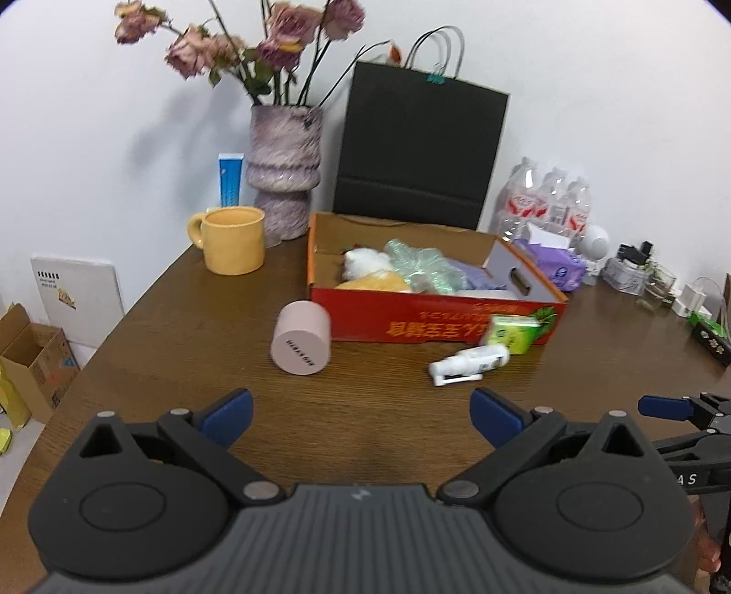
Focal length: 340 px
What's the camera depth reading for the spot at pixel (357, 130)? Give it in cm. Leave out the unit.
48.0
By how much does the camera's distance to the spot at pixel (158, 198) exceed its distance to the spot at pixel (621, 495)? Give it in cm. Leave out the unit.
60.2
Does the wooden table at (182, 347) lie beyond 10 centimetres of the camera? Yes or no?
yes
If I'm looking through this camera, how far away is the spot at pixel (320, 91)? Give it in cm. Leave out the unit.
53.8
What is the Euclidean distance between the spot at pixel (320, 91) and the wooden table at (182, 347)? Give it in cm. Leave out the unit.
50.2
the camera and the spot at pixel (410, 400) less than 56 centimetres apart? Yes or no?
yes
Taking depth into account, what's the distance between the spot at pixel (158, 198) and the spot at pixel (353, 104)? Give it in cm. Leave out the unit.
49.0
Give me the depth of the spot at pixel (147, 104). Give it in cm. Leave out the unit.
52.7
